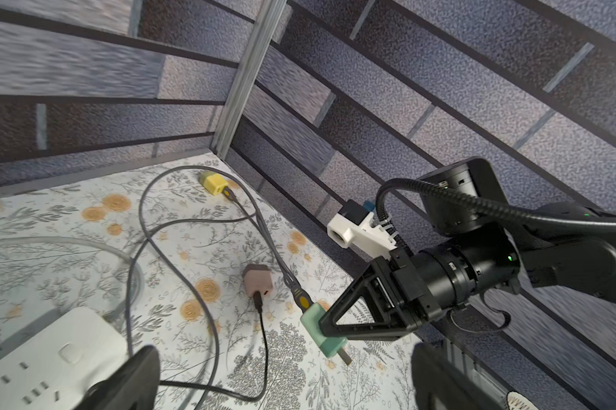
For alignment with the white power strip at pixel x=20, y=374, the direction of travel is left.
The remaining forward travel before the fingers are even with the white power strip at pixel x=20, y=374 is 8.5cm.
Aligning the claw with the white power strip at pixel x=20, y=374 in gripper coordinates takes 23.1cm left and 14.5cm down.
